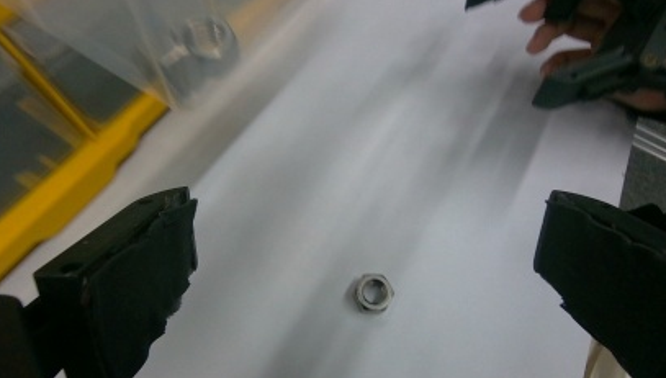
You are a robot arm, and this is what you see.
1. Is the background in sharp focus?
No, the background looks blurry.
2. I want to know how far the white board at pixel (x=442, y=157) is from the camera. No need to be exact.
~267 millimetres.
3. How much distance separates the camera from pixel (x=144, y=67)? No need to be exact.
~112 millimetres.
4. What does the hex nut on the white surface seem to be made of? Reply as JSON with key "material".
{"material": "metal"}
5. What's the distance between the small metal hex nut at pixel (x=375, y=292) and the white board at pixel (x=442, y=157)? No need to be exact.
~115 millimetres.
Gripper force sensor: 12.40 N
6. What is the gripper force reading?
The gripper force reading is 12.40 N.
7. I need to know if pixel (x=102, y=94) is closer than 500 millimetres to the camera.
Yes.
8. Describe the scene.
A small hex nut lies on a white surface between two dark gripper jaws. At the upper left is a clear container with blurry metallic items inside, beside a yellow frame. At the upper right, part of a hand is visible next to some dark equipment.
